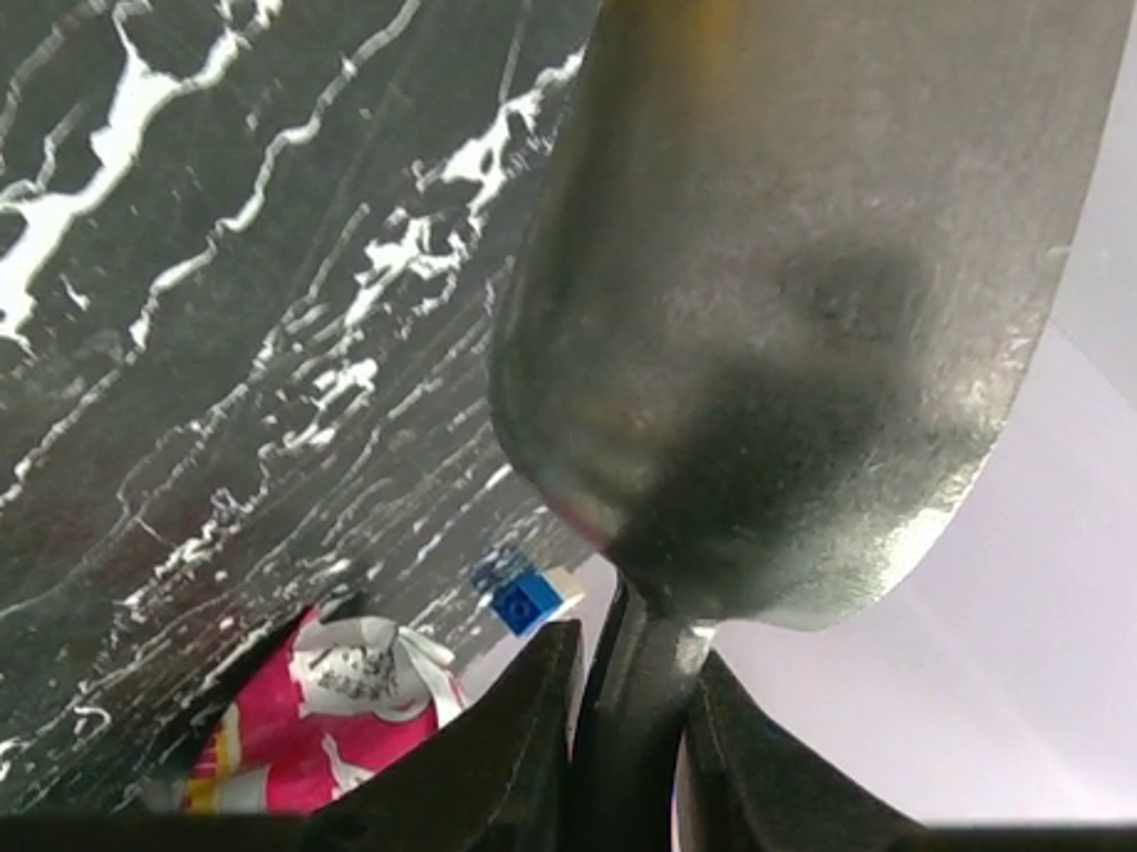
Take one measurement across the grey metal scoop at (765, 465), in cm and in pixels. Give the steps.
True span ≈ 4.8 cm
Edges: (492, 377), (942, 523)
Span in the image = sqrt((942 - 492)^2 + (523 - 377)^2) = 473 px
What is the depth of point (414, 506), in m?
0.437
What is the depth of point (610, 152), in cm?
9.0
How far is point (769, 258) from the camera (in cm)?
8.7
